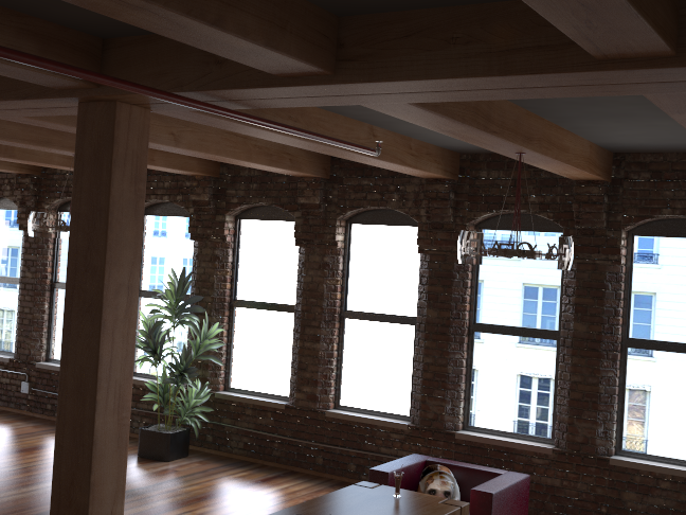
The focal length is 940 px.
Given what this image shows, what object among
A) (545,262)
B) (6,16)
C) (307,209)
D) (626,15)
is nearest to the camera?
(626,15)

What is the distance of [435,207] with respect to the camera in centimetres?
914

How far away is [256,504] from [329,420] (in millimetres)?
1533

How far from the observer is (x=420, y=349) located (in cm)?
941

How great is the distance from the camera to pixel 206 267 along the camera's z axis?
10.7 metres

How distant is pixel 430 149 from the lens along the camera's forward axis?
8.59m

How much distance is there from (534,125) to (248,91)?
2712 mm

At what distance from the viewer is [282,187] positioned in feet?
33.5

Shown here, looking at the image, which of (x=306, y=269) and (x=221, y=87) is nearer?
(x=221, y=87)

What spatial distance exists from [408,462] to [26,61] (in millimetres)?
5302

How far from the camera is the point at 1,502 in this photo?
8.07 meters

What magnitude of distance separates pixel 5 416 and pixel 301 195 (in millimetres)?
5112

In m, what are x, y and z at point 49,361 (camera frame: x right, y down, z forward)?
(-3.85, 1.36, 12.19)

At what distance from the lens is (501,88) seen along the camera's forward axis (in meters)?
4.12

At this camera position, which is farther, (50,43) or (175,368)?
(175,368)

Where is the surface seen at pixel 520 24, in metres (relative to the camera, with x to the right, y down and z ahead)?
(0.72, -0.94, 3.80)

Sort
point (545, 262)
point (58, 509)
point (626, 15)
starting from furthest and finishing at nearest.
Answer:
point (545, 262) > point (58, 509) > point (626, 15)

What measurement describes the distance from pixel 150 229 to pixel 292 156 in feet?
9.63

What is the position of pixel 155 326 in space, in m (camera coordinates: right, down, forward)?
(-2.00, 0.74, 9.95)

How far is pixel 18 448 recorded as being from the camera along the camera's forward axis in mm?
10156

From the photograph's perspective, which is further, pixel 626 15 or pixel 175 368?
pixel 175 368

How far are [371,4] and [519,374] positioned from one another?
572 centimetres

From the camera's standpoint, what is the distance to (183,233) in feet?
36.7
